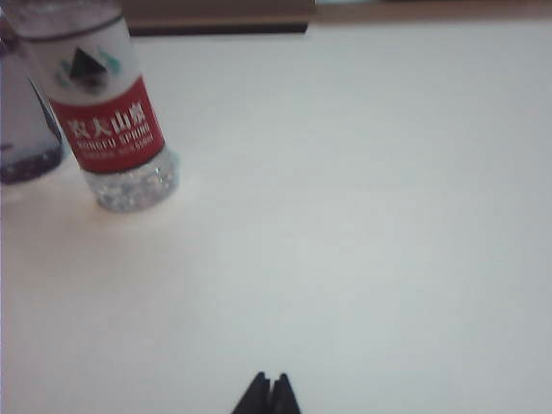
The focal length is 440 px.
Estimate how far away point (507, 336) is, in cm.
22.5
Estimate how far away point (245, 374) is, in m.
0.222
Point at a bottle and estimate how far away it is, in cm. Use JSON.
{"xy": [107, 111], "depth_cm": 28.0}
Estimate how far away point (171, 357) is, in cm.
23.3
